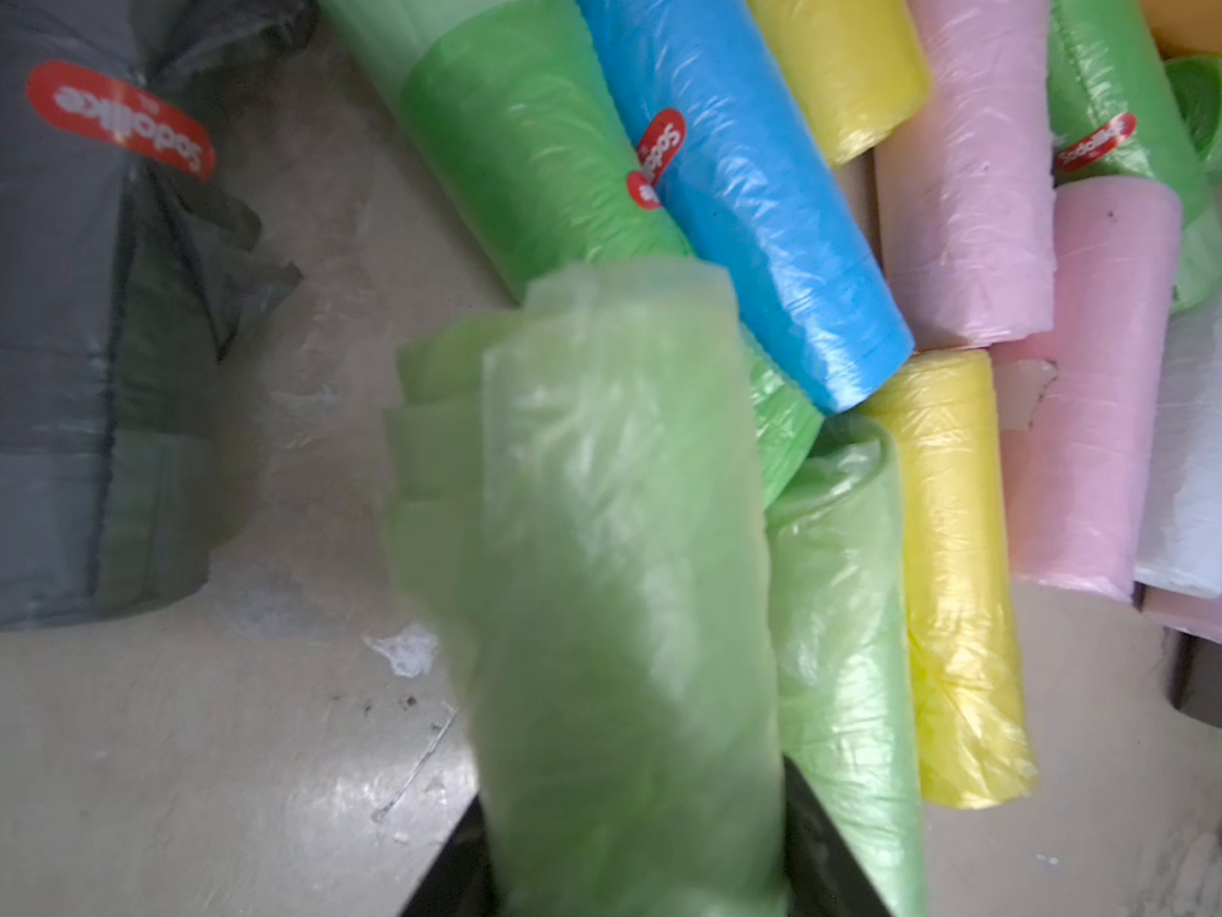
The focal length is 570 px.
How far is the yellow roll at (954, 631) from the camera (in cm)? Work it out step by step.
Actual span ≈ 12.9 cm
Opposite edges: (923, 354), (974, 807)
Apparent span = √((974 − 923)² + (807 − 354)²) = 456 px
Distance = focal length × actual span / apparent span = 570 × 12.9 / 456 = 16.1 cm
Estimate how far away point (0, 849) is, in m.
0.12
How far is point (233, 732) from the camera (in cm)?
13.6
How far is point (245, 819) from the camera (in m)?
0.14
